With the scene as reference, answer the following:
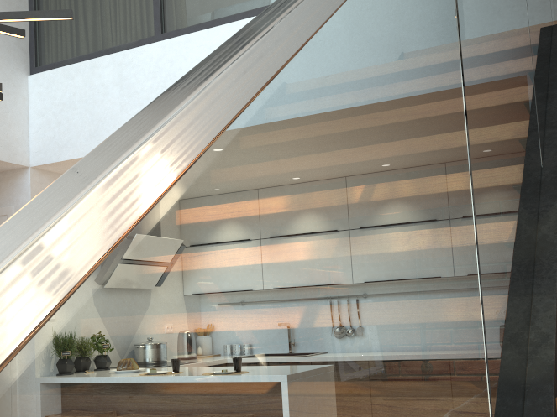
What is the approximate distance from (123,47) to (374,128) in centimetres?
489

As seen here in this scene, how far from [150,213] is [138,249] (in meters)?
0.02

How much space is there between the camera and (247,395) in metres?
0.35

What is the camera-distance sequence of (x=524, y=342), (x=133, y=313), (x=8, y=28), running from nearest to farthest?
(x=133, y=313) → (x=524, y=342) → (x=8, y=28)

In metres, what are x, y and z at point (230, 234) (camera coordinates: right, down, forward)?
(-0.02, 0.01, 0.36)

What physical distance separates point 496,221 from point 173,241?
2.98ft

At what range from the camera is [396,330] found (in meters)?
0.59

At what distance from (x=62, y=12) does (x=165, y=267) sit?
7.47 feet

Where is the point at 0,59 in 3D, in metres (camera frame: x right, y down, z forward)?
(-2.00, -1.07, 5.30)

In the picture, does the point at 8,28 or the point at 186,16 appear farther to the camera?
the point at 186,16

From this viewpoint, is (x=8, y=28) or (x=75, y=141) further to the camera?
(x=75, y=141)

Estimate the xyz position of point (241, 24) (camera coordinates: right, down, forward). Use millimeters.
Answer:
(-239, -1174, 4818)

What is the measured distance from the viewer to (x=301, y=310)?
42 cm

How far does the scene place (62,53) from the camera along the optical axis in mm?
5488

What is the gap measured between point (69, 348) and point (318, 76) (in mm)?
300

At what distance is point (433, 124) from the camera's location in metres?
0.80

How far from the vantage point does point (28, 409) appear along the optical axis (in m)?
0.22

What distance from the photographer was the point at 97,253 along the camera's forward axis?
0.82 feet

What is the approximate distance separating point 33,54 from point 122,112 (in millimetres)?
1016

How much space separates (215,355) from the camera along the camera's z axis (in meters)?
0.33

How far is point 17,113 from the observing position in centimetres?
539

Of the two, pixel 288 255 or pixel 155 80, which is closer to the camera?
pixel 288 255

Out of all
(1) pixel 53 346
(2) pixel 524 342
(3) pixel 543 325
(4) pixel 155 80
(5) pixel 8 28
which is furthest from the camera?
(4) pixel 155 80
